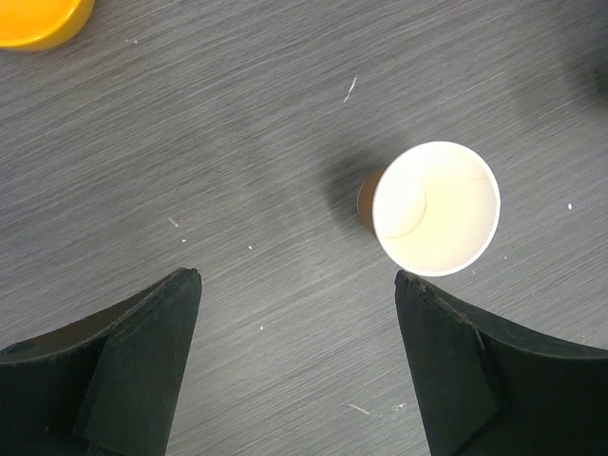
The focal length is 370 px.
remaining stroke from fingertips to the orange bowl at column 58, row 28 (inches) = 6.5
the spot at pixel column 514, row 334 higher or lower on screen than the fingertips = lower
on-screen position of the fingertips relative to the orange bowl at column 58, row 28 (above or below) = below
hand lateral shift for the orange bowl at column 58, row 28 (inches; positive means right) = -5.9
